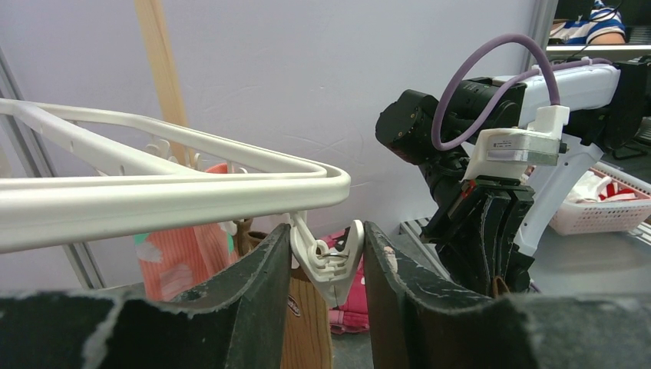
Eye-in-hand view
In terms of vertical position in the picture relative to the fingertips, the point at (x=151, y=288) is further down.
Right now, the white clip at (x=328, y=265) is 2 cm from the gripper tips.
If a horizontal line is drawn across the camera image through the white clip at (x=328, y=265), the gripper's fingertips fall above it.
